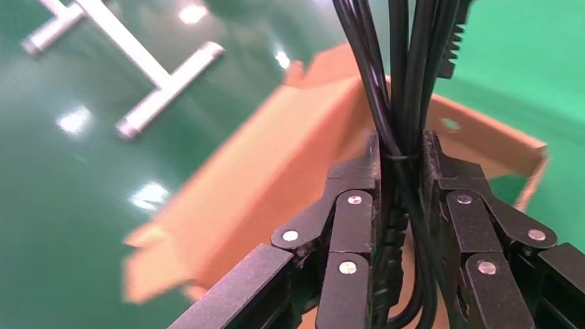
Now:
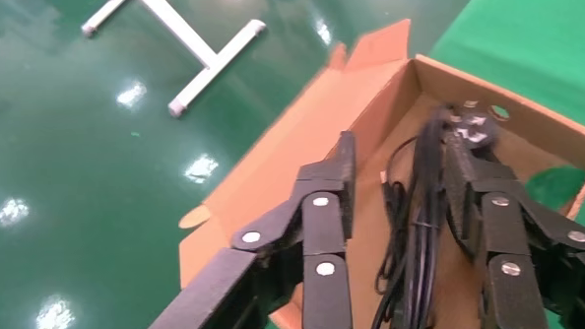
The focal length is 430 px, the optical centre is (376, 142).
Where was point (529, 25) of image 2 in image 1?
[475, 46]
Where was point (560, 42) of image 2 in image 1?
[503, 62]
